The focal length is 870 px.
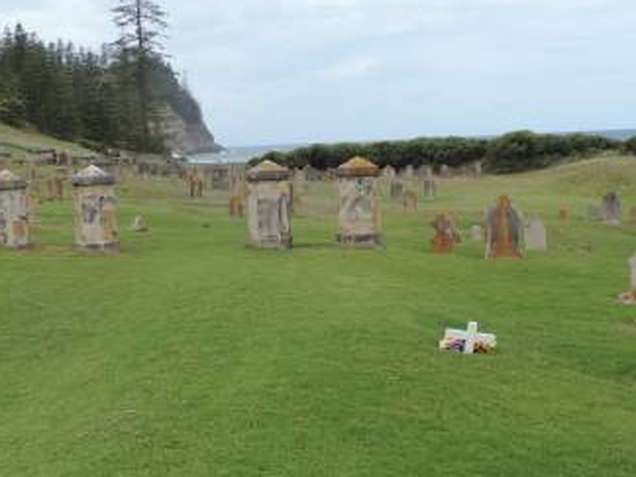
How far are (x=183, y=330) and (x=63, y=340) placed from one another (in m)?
1.96

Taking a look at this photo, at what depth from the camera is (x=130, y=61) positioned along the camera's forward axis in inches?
2774

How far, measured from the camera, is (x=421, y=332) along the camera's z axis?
1113cm

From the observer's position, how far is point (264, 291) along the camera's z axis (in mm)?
13684

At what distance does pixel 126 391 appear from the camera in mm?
8912

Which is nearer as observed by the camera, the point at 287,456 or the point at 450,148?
the point at 287,456

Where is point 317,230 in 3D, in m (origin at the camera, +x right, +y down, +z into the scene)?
(-0.04, -0.22, 24.01)

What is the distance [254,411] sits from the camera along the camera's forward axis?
7934mm

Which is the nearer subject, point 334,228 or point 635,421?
point 635,421

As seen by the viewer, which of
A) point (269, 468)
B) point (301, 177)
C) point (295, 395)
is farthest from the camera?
point (301, 177)

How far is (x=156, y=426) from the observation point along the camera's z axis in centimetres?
769

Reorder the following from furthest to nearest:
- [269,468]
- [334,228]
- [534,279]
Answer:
[334,228]
[534,279]
[269,468]

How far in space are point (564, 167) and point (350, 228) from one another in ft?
103

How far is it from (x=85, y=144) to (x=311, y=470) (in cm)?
6449

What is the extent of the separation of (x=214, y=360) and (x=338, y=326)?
184 centimetres

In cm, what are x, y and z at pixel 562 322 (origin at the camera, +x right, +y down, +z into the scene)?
(351, 121, 1294)

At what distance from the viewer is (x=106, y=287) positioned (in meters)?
15.5

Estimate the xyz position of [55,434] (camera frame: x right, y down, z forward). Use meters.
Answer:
(-2.43, 1.82, 8.01)

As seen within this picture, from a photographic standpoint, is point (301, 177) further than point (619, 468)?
Yes

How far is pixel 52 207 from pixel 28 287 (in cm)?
1271

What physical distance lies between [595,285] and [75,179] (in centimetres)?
1113

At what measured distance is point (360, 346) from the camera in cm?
1004

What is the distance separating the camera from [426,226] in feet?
86.7
